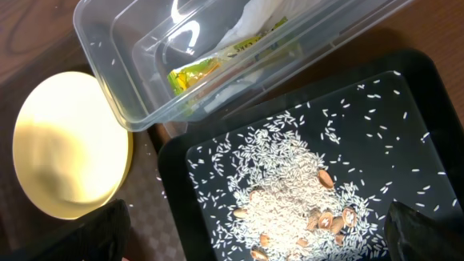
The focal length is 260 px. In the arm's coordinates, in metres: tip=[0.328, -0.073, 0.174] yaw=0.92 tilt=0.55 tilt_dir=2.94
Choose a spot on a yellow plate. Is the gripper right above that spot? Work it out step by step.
Yellow plate: pixel (72, 142)
Going straight down, the gripper lands at: (298, 172)
Gap right in the picture ~ -0.299 m
Gap up in the picture ~ 0.028 m
Picture right, in the arm's axes = (cos(yaw), sin(yaw)) = (cos(0.92), sin(0.92)) = (0.606, 0.796)
Picture up, in the arm's axes = (-sin(yaw), cos(yaw)) = (-0.796, 0.606)
Move = gap right * picture right + gap up * picture up = -0.299 * (0.606, 0.796) + 0.028 * (-0.796, 0.606) = (-0.203, -0.221) m
Target = tip + move = (0.328, -0.073) + (-0.203, -0.221) = (0.125, -0.294) m
Length of the move = sqrt((-0.203)**2 + (-0.221)**2) = 0.300 m
Lined up (within 0.02 m)? 0.300 >= 0.02, so no
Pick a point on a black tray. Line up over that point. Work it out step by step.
Black tray: pixel (408, 62)
Going straight down, the gripper lands at: (298, 172)
Gap right in the picture ~ 0.098 m
Gap up in the picture ~ 0.101 m
Picture right, in the arm's axes = (cos(yaw), sin(yaw)) = (cos(0.92), sin(0.92)) = (0.606, 0.796)
Picture up, in the arm's axes = (-sin(yaw), cos(yaw)) = (-0.796, 0.606)
Move = gap right * picture right + gap up * picture up = 0.098 * (0.606, 0.796) + 0.101 * (-0.796, 0.606) = (-0.021, 0.139) m
Target = tip + move = (0.328, -0.073) + (-0.021, 0.139) = (0.307, 0.066) m
Length of the move = sqrt((-0.021)**2 + 0.139**2) = 0.141 m
Lined up before the move (within 0.02 m)? 0.141 >= 0.02, so no
